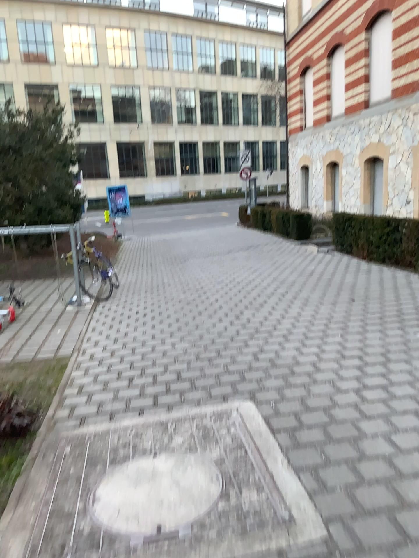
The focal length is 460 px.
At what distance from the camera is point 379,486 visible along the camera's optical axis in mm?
2197

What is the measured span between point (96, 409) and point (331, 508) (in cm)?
182

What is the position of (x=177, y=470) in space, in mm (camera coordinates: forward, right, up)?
(2449, -168, -1047)

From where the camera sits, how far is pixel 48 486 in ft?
7.91

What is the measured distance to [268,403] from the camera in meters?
3.15

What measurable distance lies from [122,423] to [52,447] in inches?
17.8

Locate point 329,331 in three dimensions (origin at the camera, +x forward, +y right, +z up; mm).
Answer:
(4469, 1166, -564)

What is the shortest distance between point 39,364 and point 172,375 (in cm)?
130

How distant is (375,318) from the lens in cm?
470

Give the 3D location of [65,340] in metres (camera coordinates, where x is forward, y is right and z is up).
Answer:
(4.87, -1.50, -0.71)

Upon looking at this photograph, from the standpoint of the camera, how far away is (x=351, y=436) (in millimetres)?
2654

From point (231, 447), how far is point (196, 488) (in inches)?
15.6

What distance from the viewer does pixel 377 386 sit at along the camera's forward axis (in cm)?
326

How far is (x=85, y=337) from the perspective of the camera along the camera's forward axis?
495cm

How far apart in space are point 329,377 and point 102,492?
74.0 inches

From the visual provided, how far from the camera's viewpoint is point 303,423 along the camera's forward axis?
2850 mm

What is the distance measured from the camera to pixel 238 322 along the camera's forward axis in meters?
4.98
